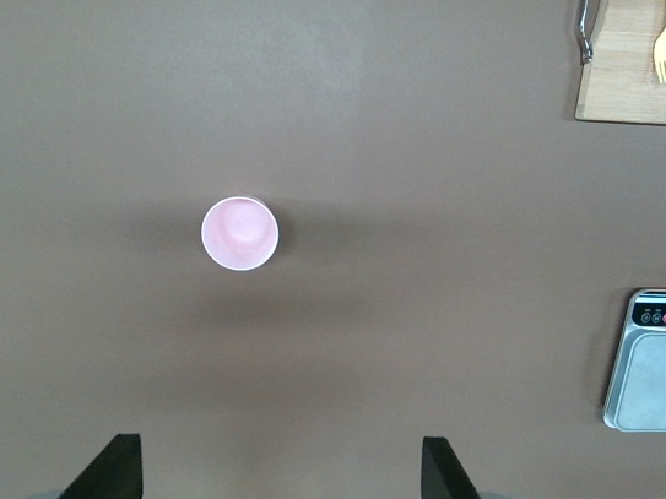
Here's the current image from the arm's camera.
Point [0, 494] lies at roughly 61 centimeters from the camera.
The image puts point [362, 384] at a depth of 62 centimeters.
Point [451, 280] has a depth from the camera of 60 centimeters.
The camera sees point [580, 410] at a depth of 67 centimeters.
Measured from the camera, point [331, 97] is 53 centimeters away.
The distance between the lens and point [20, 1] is 47 centimeters.
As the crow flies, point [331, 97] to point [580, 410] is 54 centimeters.
